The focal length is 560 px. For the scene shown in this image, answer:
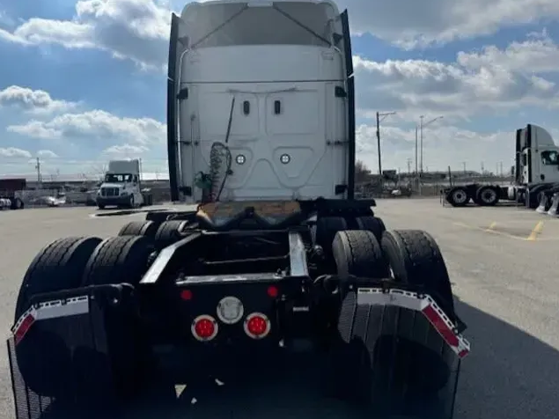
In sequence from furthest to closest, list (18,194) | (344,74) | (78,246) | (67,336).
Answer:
1. (18,194)
2. (344,74)
3. (78,246)
4. (67,336)

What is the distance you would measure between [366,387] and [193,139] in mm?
3787

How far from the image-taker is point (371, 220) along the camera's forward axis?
5.99 m

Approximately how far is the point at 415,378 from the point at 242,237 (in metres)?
2.34

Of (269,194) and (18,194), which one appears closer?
(269,194)

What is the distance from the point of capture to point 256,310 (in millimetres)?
3329

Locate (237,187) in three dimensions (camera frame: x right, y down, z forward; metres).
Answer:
(-0.48, -0.25, 6.29)

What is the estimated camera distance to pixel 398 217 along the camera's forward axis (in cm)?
2156

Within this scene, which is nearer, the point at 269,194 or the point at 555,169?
the point at 269,194

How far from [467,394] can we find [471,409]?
0.25 metres

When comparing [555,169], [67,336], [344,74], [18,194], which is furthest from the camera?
[18,194]

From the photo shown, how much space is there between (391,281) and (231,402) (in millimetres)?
1445

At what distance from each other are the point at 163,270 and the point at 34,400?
1.09 m

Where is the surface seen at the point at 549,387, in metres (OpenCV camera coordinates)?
(1.92, 1.27, 3.96)

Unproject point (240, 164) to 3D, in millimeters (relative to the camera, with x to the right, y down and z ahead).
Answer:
(-434, -508, 6247)

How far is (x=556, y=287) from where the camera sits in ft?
24.3

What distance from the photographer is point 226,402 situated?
12.4 ft

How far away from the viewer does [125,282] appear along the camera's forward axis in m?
3.69

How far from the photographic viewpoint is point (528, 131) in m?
27.0

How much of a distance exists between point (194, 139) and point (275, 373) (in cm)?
298

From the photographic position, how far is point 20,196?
44095mm

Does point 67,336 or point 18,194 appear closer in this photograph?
point 67,336

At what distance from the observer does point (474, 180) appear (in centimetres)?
3797
